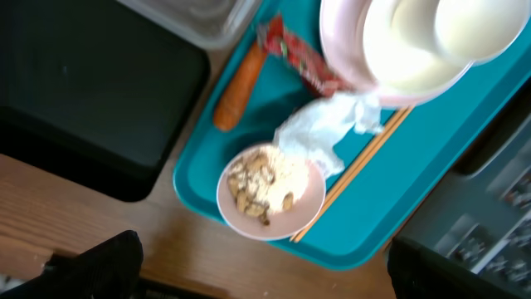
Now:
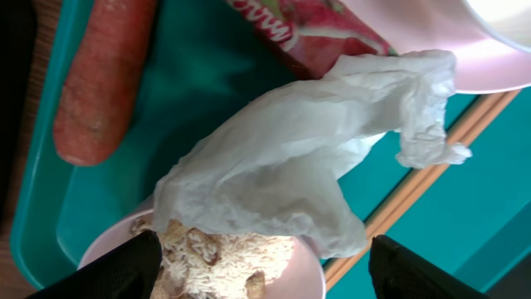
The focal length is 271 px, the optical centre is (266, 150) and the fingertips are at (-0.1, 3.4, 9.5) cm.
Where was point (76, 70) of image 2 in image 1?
[231, 90]
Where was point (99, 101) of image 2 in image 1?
[238, 103]
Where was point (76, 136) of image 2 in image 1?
[227, 117]
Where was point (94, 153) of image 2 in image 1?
[231, 124]
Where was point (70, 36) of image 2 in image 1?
[228, 77]
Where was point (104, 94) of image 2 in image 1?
[241, 100]
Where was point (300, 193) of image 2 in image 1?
[319, 142]
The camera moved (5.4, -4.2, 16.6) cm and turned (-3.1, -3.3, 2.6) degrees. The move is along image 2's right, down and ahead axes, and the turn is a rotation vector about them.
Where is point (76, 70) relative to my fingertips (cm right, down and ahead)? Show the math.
Same point in image 1: (231, 90)
Lens distortion: small
Corrected for the turn = (231, 90) rotated by (3.1, 3.3, -2.6) degrees = (243, 76)
Disparity in x = 243 - 76 = 167 px
Pixels from centre = 243 - 266 = -23 px
Depth = (focal length · move right - pixels from centre · move ahead) / disparity = (271 · 5.4 - (-23) · 16.6) / 167 = (1463.4 - (-381.8)) / 167 = 1845.2 / 167 = 11.0 cm
Right of the camera = (x - centre x) · depth / focal length = (76 - 266) · 11.0 / 271 = -7.7 cm
Down from the camera = (y - centre y) · depth / focal length = (70 - 150) · 11.0 / 271 = -3.2 cm
From the fingertips = (right, down, depth) - fingertips = (-7.7, -3.2, 11.0) - (-0.1, 3.4, 9.5) = (-7.6, -6.6, 1.5) cm
Between the fingers? no
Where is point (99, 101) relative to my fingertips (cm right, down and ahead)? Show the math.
Same point in image 1: (238, 103)
Lens distortion: small
Corrected for the turn = (238, 103) rotated by (3.1, 3.3, -2.6) degrees = (251, 89)
Disparity in x = 251 - 99 = 152 px
Pixels from centre = 251 - 266 = -15 px
Depth = (focal length · move right - pixels from centre · move ahead) / disparity = (271 · 5.4 - (-15) · 16.6) / 152 = (1463.4 - (-249)) / 152 = 1712.4 / 152 = 11.3 cm
Right of the camera = (x - centre x) · depth / focal length = (99 - 266) · 11.3 / 271 = -7.0 cm
Down from the camera = (y - centre y) · depth / focal length = (101 - 150) · 11.3 / 271 = -2.0 cm
From the fingertips = (right, down, depth) - fingertips = (-7.0, -2.0, 11.3) - (-0.1, 3.4, 9.5) = (-6.9, -5.4, 1.8) cm
Between the fingers? no
